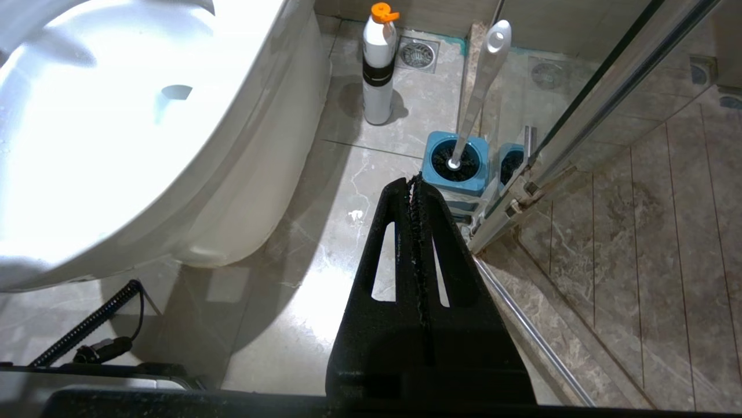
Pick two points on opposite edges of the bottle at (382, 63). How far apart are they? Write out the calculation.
Physical size ≈ 5.6 cm
Opposite edges: (363, 62), (393, 64)
Size in the image = √((393 - 363)² + (64 - 62)²) = 30 px
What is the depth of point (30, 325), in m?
0.68
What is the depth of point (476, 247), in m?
0.62
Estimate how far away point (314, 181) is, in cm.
77.0
